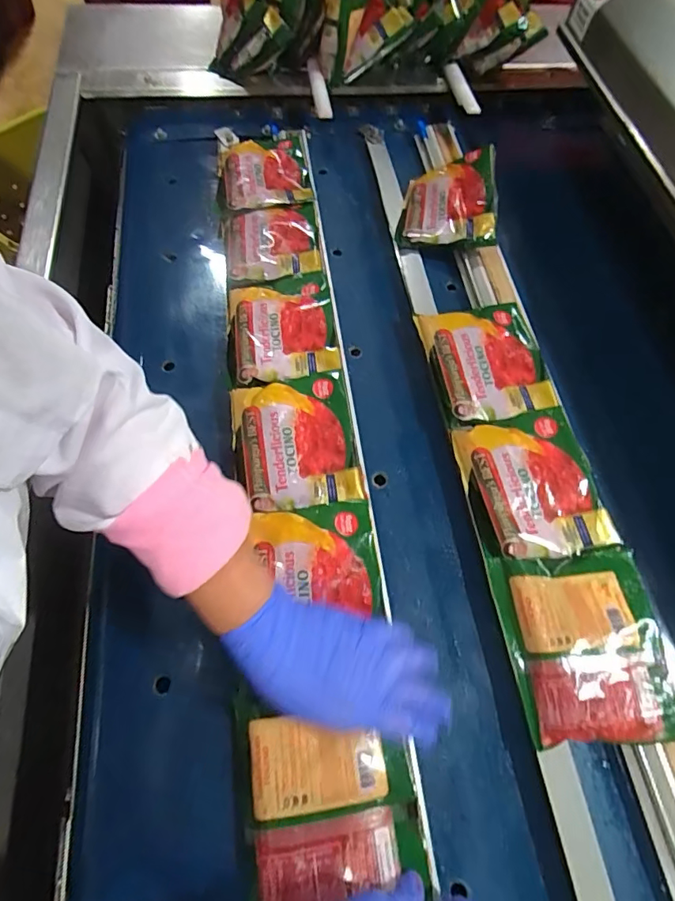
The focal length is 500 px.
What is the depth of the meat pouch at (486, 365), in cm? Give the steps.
Opposite edges: (467, 311), (505, 422)
Actual span ≈ 13.5 cm
Span in the image = √((505 − 467)² + (422 − 311)²) = 117 px
Distance = focal length × actual span ÷ span in the image = 500 × 13.5 ÷ 117 = 57.7 cm
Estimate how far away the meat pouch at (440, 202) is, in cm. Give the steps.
Opposite edges: (404, 197), (497, 197)
Actual span ≈ 12.3 cm
Span in the image = 497 − 404 = 93 px
Distance = focal length × actual span ÷ span in the image = 500 × 12.3 ÷ 93 = 66.1 cm
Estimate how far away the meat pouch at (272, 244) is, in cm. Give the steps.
Opposite edges: (225, 244), (318, 244)
Actual span ≈ 12.1 cm
Span in the image = 318 − 225 = 93 px
Distance = focal length × actual span ÷ span in the image = 500 × 12.1 ÷ 93 = 65.1 cm
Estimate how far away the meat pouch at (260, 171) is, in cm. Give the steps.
Opposite edges: (218, 171), (309, 171)
Actual span ≈ 13.0 cm
Span in the image = 309 − 218 = 91 px
Distance = focal length × actual span ÷ span in the image = 500 × 13.0 ÷ 91 = 71.4 cm
